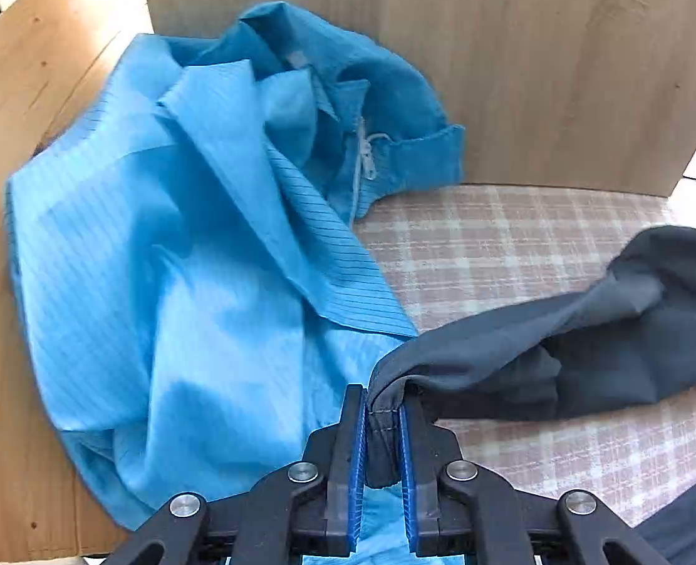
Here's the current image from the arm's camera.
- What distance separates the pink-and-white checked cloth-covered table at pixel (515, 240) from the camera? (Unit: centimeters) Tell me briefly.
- It's about 33.8 centimeters away.
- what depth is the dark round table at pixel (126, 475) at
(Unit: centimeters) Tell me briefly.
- I can't see the dark round table here.
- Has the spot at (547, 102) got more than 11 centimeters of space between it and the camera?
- yes
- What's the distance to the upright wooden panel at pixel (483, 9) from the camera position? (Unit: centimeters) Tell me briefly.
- Around 21.9 centimeters.
